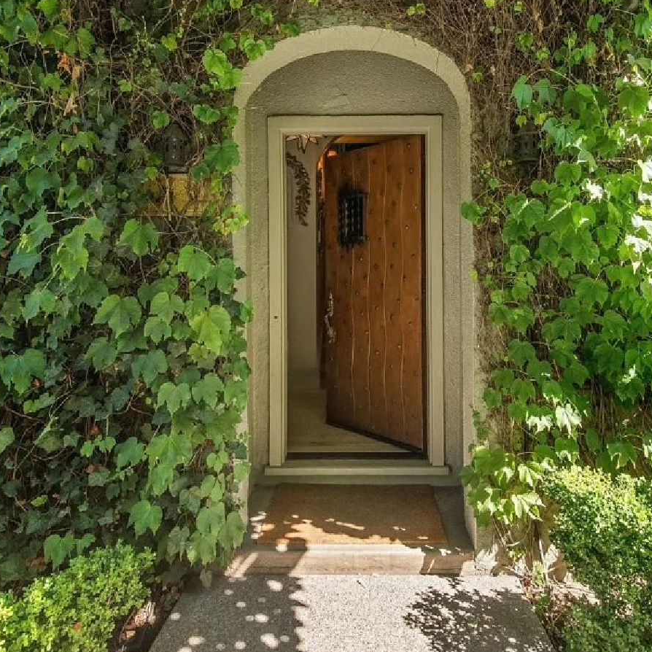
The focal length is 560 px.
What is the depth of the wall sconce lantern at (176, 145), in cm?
283.6
